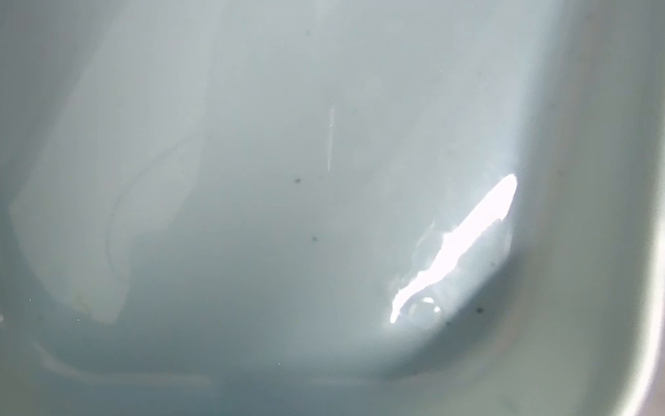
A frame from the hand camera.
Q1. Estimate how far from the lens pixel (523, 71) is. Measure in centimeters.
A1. roughly 8.5 centimeters

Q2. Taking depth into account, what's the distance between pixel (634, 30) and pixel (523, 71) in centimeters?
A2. roughly 1.9 centimeters

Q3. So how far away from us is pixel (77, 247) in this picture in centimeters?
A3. roughly 8.1 centimeters

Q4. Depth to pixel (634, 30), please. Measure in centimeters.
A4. roughly 8.8 centimeters

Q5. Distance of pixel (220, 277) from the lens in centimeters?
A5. roughly 8.7 centimeters

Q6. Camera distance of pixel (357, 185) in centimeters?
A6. roughly 8.6 centimeters

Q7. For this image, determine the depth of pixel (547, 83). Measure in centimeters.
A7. roughly 8.7 centimeters

